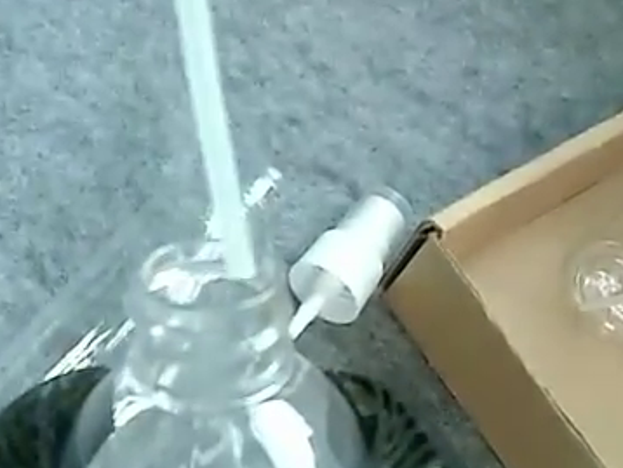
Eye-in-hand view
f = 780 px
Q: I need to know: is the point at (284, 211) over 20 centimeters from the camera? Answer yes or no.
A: yes
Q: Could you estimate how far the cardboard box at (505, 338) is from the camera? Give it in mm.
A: around 197 millimeters
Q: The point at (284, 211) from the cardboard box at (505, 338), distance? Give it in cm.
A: around 8.2 centimeters
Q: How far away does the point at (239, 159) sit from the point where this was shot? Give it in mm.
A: around 253 millimeters
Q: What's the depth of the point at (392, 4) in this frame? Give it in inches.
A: around 12.1 inches
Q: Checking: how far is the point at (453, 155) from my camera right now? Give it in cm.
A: around 27.6 centimeters
